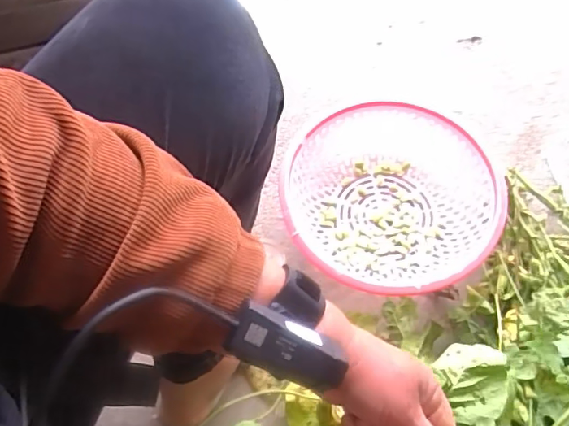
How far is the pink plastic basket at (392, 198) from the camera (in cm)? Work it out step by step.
Edges: (279, 198), (507, 198)
True size: about 30.9 cm
Size in the image = 507 - 279 = 228 px
Focal length: about 520 px
Distance from the camera = focal length * true size / size in the image = 520 * 30.9 / 228 = 70.5 cm
